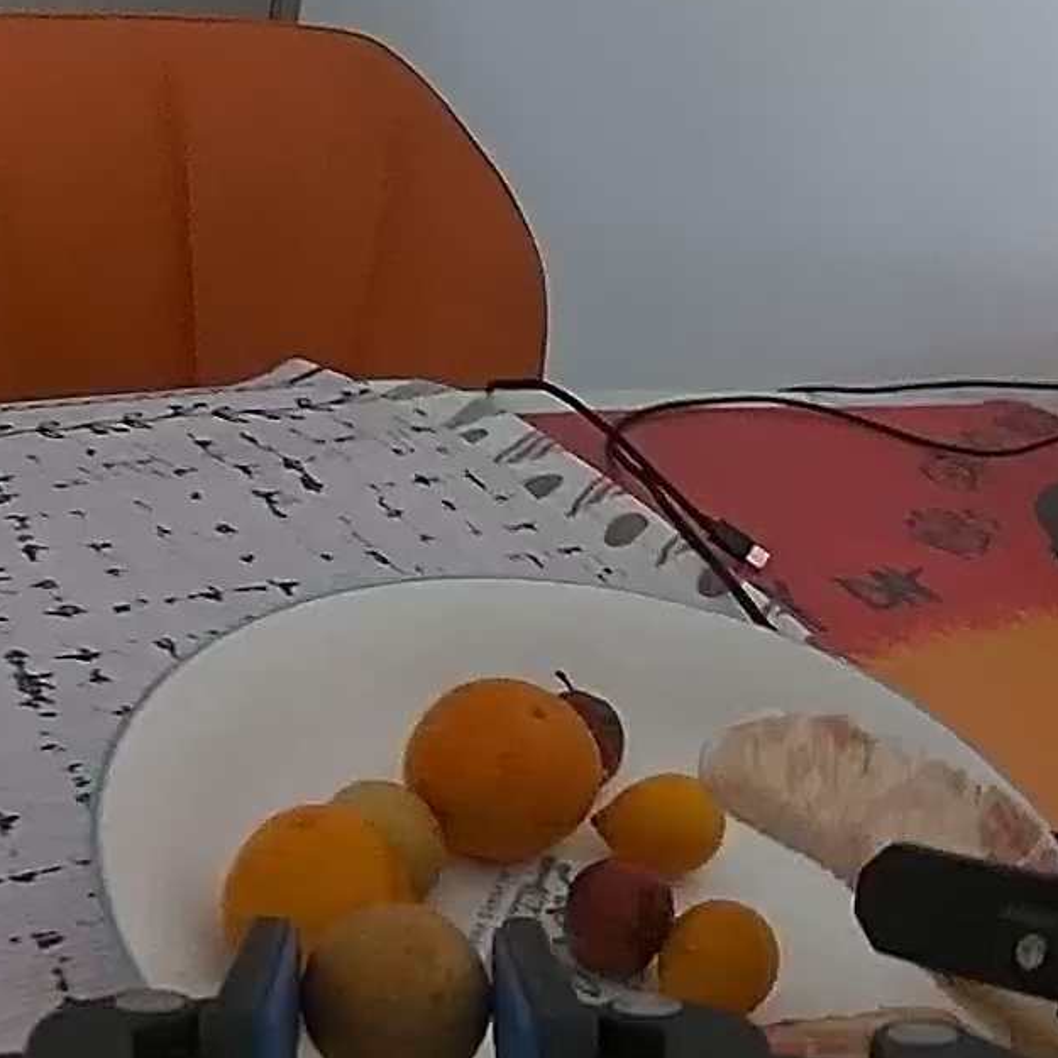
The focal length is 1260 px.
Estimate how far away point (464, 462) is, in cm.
48.6
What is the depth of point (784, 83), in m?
0.964
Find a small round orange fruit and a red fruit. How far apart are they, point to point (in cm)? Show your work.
Small round orange fruit: at (503, 760), depth ≈ 26.2 cm
Red fruit: at (617, 906), depth ≈ 24.4 cm
Offset across the image ≈ 3.5 cm
Depth offset = 26.2 − 24.4 = 1.8 cm
Straight-line distance = √(offset across the image² + depth offset²) = √(3.5² + 1.8²) = 3.9 cm
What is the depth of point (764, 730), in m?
0.215
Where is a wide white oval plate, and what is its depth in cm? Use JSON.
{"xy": [297, 706], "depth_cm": 28.1}
